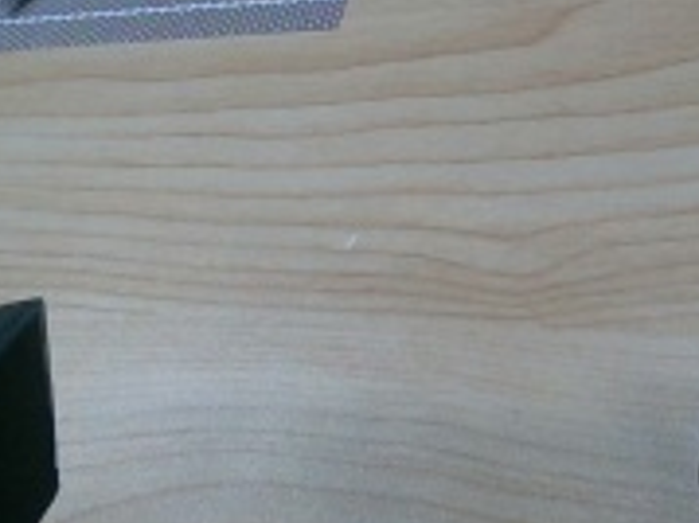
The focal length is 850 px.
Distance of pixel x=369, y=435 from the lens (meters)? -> 0.130 m
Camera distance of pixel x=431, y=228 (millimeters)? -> 154 mm
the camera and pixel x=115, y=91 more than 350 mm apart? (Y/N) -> N
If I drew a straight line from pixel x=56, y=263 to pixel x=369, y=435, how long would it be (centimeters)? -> 7.6 cm
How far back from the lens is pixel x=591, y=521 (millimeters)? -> 116 mm
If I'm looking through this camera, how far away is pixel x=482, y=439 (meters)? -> 0.126 m
